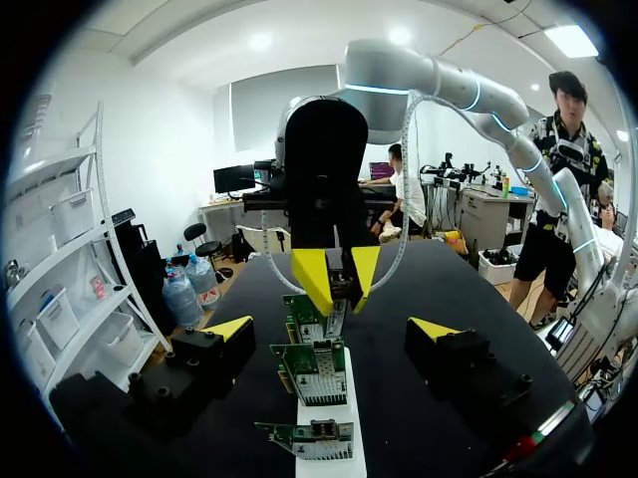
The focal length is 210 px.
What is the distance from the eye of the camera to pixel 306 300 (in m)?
0.233

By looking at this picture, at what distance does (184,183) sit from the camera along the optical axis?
202.3 centimetres

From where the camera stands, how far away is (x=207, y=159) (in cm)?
247.6

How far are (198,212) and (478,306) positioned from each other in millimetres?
2877

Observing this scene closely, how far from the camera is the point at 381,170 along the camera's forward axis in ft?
8.252

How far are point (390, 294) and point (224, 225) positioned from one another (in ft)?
9.761

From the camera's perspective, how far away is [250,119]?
2.515m

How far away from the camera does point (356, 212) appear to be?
0.194 meters

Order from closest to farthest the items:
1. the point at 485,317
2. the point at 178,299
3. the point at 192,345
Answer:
1. the point at 192,345
2. the point at 485,317
3. the point at 178,299

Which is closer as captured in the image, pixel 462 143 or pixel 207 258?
pixel 207 258

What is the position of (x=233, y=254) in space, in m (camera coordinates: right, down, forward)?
(-1.259, 0.144, 2.572)

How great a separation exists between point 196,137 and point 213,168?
0.598 metres

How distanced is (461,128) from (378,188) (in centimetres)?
194.1

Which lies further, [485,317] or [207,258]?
[207,258]

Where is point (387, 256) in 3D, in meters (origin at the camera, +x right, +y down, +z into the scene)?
(0.176, 0.039, 0.619)

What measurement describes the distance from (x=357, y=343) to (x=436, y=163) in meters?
3.232

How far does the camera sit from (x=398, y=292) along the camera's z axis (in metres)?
0.454

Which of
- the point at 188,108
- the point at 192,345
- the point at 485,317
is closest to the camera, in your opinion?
the point at 192,345

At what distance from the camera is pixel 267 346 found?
0.338m

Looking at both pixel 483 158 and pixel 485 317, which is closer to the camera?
pixel 485 317

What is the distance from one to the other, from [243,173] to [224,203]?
1.903 feet

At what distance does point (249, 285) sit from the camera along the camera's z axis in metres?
0.538

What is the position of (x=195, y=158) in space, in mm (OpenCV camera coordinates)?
(-1758, -1119, 2199)
